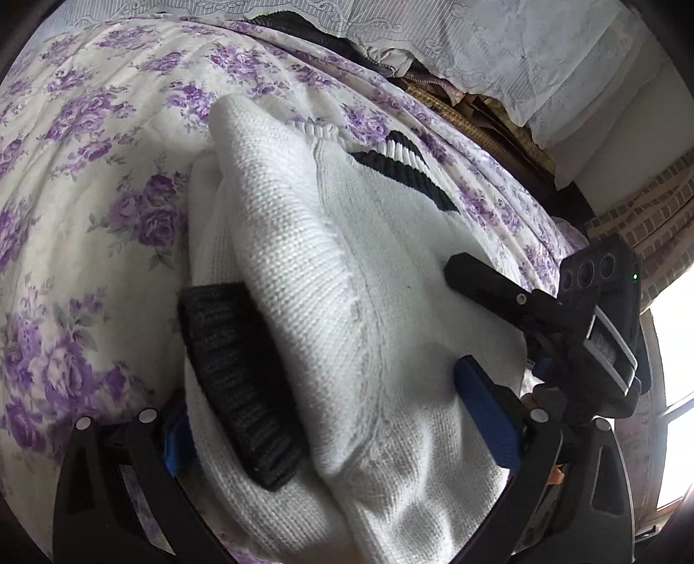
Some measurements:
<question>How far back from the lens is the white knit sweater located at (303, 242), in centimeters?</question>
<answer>7.1 cm</answer>
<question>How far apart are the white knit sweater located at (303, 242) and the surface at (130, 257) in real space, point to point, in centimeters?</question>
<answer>7.3 cm</answer>
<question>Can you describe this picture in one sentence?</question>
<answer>A folded white knit garment with black trim lies on a fabric with purple flowers, with black gripper parts around it and a bright window at the right.</answer>
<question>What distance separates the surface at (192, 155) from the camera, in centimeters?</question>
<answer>11.9 cm</answer>
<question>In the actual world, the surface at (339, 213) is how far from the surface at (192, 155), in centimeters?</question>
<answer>9.5 cm</answer>
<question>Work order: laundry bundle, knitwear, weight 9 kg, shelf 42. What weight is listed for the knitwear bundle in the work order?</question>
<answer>9 kg</answer>
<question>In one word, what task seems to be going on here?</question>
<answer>Folding</answer>
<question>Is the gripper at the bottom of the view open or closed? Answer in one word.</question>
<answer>Open</answer>
